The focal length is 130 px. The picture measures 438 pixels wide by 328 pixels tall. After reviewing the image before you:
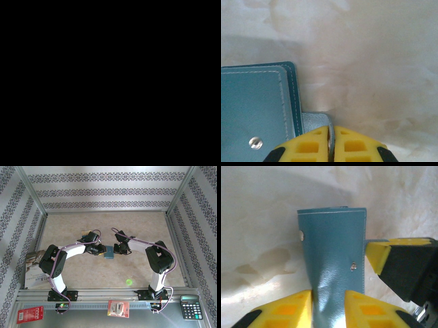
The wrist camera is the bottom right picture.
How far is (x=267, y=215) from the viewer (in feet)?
0.316

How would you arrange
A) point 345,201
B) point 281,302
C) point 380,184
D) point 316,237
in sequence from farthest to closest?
point 380,184 → point 345,201 → point 316,237 → point 281,302

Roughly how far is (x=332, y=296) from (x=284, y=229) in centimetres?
6.5

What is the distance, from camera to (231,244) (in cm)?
8.7

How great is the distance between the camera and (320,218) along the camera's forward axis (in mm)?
92

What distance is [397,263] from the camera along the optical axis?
4.87 inches

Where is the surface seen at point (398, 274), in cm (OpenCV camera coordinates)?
(6.7, 2.5, 12.4)

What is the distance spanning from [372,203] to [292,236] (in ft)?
0.367

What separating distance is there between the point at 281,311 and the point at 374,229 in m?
0.157

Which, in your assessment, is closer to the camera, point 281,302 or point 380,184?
point 281,302

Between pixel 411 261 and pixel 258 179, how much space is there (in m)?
0.135

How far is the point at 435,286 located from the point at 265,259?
0.145m

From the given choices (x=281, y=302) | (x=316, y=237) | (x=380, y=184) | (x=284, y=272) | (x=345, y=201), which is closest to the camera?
(x=281, y=302)

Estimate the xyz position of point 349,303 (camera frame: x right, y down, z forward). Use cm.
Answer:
(1.2, 3.1, 7.5)

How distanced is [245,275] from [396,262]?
0.128 m

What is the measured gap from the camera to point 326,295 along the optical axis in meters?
0.101

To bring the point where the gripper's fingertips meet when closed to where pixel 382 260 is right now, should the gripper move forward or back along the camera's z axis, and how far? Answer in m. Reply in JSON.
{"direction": "forward", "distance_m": 0.039}

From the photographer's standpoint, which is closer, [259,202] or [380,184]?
[259,202]

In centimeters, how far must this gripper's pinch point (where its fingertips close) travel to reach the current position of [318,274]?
1.7

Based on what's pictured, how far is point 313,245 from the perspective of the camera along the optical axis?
96 millimetres

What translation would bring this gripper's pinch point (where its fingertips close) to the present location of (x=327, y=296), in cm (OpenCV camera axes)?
(-0.1, 0.3, 0.8)

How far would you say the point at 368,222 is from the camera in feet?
0.562

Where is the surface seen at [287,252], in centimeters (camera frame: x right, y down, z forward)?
(-3.3, 0.3, 11.3)

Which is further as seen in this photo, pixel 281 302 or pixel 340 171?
pixel 340 171

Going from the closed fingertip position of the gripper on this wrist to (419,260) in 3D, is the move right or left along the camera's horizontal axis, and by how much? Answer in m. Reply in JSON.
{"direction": "right", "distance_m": 0.077}

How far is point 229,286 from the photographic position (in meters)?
0.092

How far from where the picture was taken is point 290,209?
0.346 ft
